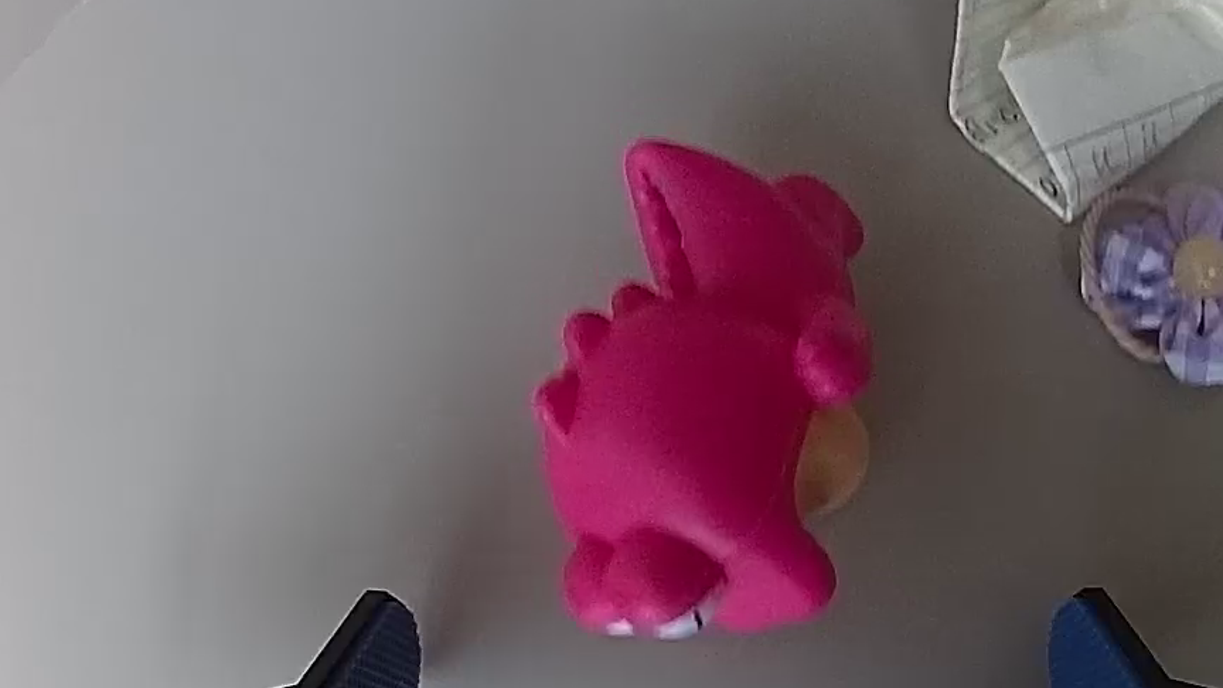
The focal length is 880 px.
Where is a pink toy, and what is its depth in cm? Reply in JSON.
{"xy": [707, 425], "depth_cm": 9.3}
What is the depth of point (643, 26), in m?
0.17
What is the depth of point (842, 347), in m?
0.10
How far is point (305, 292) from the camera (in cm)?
14.2
